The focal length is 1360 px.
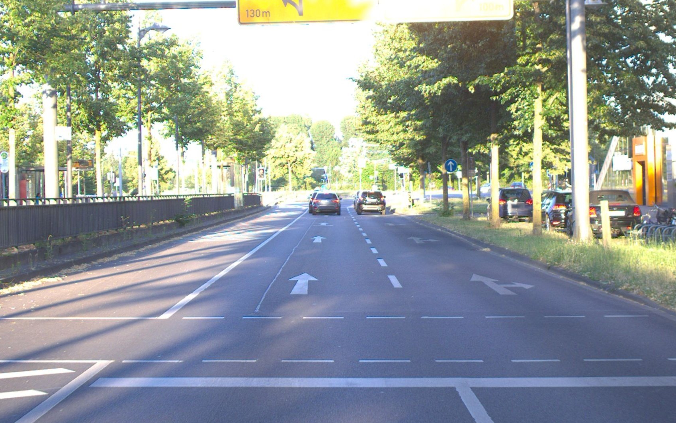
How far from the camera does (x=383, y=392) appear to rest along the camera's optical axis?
33.5 ft

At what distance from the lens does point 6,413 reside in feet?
30.1

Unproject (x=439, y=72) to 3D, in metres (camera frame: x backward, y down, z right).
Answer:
(-45.87, -4.65, 3.42)

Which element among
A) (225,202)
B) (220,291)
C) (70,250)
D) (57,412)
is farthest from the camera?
(225,202)

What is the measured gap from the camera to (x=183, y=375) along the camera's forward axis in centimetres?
1116

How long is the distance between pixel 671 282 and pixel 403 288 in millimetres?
3985

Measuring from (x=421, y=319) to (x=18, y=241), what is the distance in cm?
1072

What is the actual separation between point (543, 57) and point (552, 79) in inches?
25.7

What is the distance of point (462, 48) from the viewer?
124 ft

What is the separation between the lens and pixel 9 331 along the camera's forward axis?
14398 mm

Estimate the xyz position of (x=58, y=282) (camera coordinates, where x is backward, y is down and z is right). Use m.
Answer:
(-21.80, 1.12, -4.47)

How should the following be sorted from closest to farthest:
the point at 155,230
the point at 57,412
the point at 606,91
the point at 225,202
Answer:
the point at 57,412
the point at 606,91
the point at 155,230
the point at 225,202

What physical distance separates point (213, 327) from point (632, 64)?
24.3 meters

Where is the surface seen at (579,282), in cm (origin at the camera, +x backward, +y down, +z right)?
(-2201, 113, 391)

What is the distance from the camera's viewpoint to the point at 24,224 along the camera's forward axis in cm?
2452

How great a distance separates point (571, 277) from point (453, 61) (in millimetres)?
15488

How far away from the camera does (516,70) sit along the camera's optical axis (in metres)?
38.6

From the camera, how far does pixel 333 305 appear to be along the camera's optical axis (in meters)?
17.4

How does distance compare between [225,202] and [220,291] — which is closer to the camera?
[220,291]

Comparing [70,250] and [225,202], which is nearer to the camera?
[70,250]

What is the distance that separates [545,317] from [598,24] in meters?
20.9

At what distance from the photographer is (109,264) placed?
26448mm
